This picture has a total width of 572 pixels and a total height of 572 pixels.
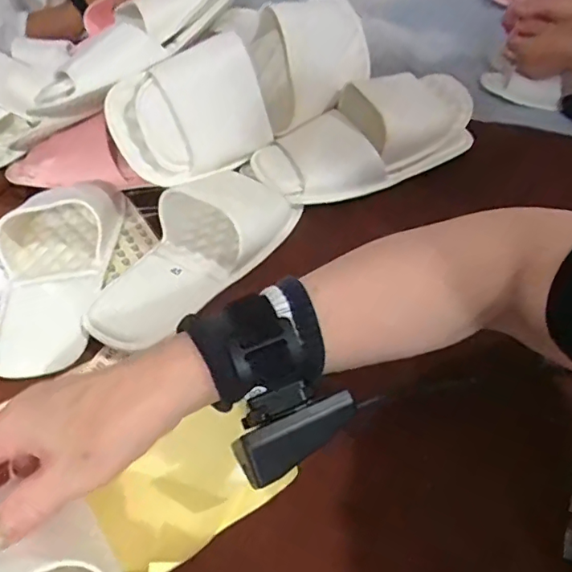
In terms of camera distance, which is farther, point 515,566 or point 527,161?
point 527,161

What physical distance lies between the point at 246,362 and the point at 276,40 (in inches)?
14.13

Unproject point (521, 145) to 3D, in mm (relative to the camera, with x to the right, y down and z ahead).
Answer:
(257, -153, 573)

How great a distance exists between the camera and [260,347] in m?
0.266

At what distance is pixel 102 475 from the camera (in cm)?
25.2

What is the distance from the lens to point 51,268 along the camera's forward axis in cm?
47.0

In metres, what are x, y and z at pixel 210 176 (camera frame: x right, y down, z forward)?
(-0.069, -0.099, 0.474)

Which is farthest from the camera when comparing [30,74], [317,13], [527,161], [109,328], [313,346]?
[30,74]

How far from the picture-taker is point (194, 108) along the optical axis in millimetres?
546

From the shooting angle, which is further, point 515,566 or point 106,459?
point 515,566

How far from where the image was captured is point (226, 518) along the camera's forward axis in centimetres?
30.7

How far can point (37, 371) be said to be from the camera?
39.7 centimetres

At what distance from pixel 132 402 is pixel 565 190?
61.3 cm

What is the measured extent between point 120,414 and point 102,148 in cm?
36.1

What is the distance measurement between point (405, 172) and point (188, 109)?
23.3cm

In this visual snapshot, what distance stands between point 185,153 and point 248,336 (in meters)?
0.270

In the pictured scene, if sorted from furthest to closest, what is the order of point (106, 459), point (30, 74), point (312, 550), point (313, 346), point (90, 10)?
1. point (90, 10)
2. point (30, 74)
3. point (312, 550)
4. point (313, 346)
5. point (106, 459)

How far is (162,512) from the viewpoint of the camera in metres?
0.314

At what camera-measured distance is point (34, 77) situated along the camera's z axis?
65.8 cm

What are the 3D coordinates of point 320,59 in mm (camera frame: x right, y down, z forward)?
(35, -232, 536)

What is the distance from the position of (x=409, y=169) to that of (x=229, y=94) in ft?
0.630

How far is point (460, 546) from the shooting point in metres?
0.307

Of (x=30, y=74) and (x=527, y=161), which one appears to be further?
(x=30, y=74)
